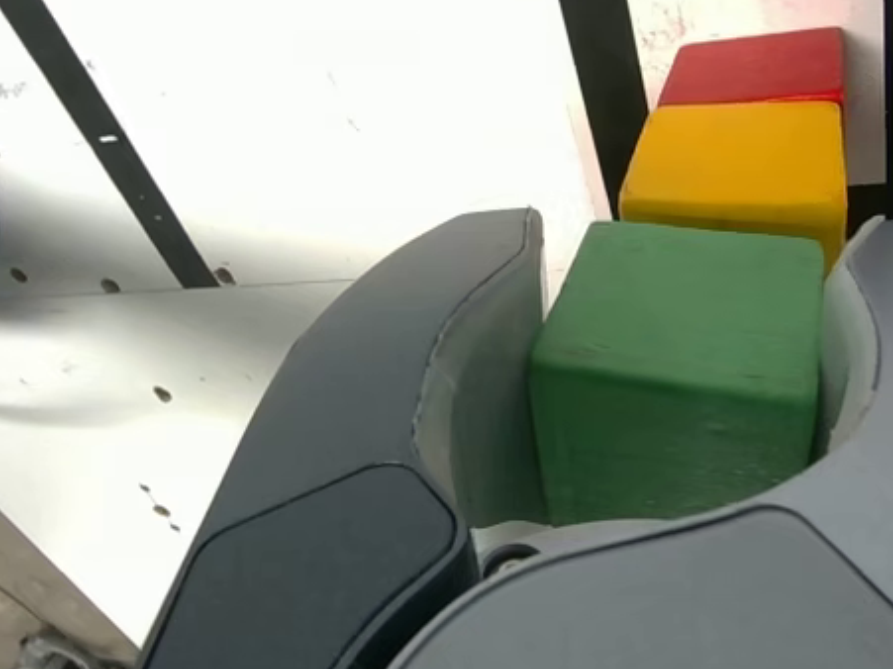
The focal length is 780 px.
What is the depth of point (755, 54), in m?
0.188
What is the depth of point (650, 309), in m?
0.115
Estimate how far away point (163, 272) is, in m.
0.318
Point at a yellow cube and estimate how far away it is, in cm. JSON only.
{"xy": [747, 167], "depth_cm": 14.6}
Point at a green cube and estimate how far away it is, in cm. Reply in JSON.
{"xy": [676, 351], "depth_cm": 10.8}
